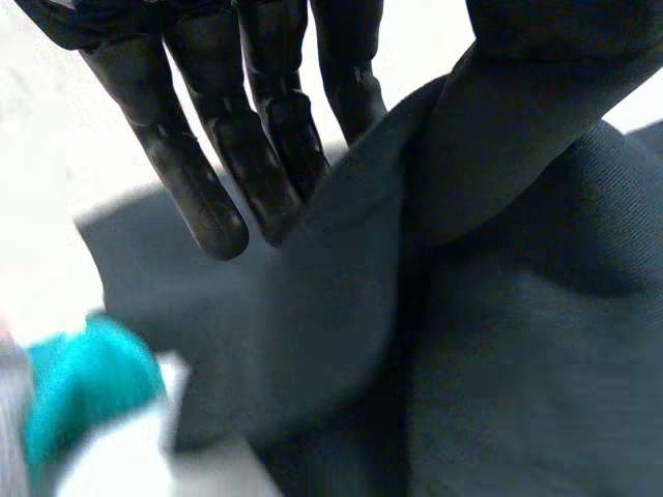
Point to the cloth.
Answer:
(352, 269)

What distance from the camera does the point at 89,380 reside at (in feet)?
0.68

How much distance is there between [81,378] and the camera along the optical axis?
0.20 metres

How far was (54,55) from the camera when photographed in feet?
1.48
